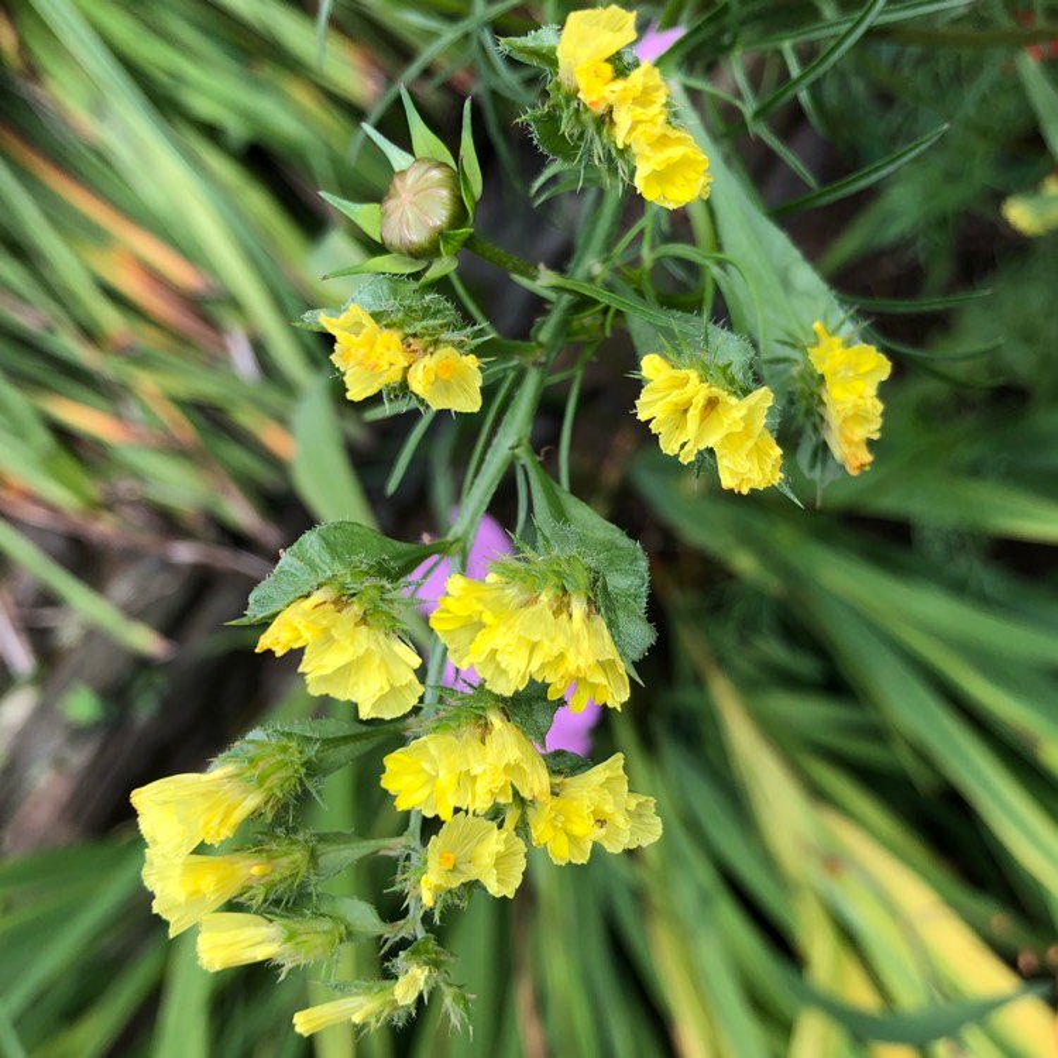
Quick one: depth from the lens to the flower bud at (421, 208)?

Roughly 16.2 cm.

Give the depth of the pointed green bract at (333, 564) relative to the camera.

16.5 cm, roughly.

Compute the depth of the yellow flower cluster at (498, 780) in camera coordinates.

Close to 15.3 cm.

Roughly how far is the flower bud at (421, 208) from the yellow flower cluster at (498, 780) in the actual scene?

Just about 6.7 cm.

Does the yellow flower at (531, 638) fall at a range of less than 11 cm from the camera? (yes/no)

no

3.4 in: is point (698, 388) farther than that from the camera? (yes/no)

yes

